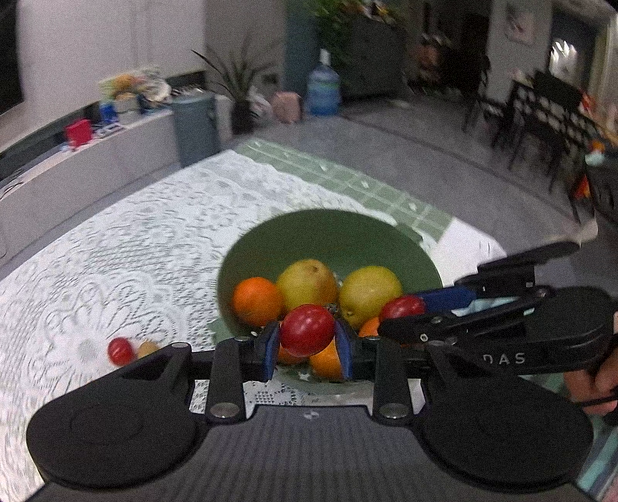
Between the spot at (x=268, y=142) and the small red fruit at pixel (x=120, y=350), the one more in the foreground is the small red fruit at pixel (x=120, y=350).
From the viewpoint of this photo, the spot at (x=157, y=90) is 132 cm away.
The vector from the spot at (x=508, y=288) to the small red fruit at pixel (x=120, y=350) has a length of 34 cm.
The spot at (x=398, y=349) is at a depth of 10 cm.
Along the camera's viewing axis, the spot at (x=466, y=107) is 350 cm out.
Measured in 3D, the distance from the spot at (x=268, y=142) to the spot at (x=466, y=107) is 427 cm.
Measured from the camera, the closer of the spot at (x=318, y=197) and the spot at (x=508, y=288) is the spot at (x=508, y=288).
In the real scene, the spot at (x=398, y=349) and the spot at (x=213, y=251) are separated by 32 cm, point to point.
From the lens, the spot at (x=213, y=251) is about 37 cm away.
